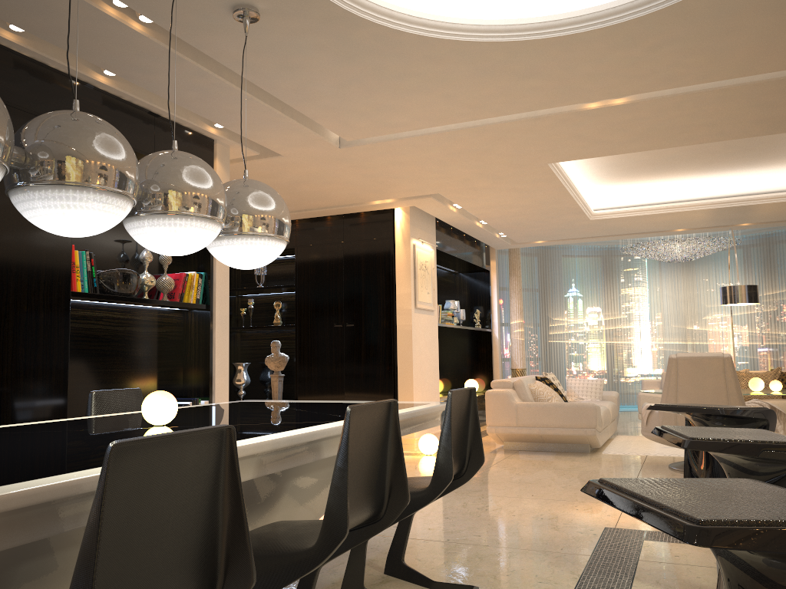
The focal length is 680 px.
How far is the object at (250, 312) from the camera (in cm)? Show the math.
Endpoints: (252, 298), (250, 326)
Physical size ≈ 34.7 cm
Apparent size = sqrt((252 - 250)^2 + (326 - 298)^2) = 28 px
Depth = focal length * physical size / apparent size = 680 * 34.7 / 28 = 842.7 cm
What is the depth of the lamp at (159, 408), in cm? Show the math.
Endpoints: (141, 407), (178, 407)
Physical size ≈ 13.4 cm
Apparent size = 178 - 141 = 37 px
Depth = focal length * physical size / apparent size = 680 * 13.4 / 37 = 246.3 cm
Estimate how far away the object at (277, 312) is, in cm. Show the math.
Endpoints: (277, 300), (277, 326)
Physical size ≈ 32.0 cm
Apparent size = 326 - 300 = 26 px
Depth = focal length * physical size / apparent size = 680 * 32.0 / 26 = 836.9 cm
